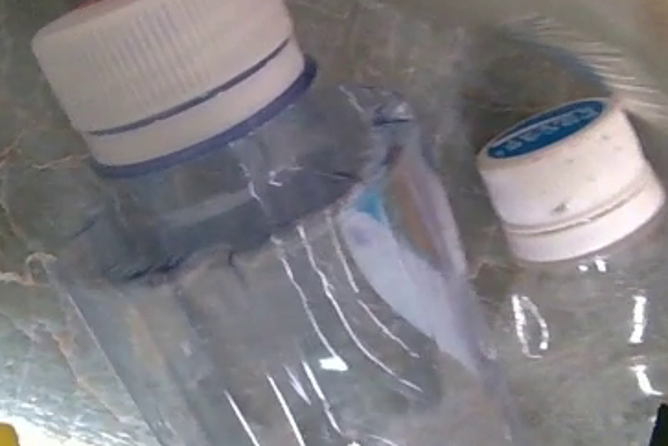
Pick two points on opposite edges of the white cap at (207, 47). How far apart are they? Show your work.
Physical size ≈ 3.0 cm
Opposite edges: (64, 111), (287, 13)
Size in pixels = √((287 - 64)² + (111 - 13)²) = 244 px
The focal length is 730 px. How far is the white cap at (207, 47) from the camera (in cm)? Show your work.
Distance = focal length × physical size / size in pixels = 730 × 3.0 / 244 = 9.0 cm
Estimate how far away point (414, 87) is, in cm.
14.5
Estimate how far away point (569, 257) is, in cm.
13.3
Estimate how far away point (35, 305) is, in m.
0.126
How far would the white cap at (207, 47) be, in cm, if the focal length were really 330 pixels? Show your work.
Distance = focal length × physical size / size in pixels = 330 × 3.0 / 244 = 4.1 cm
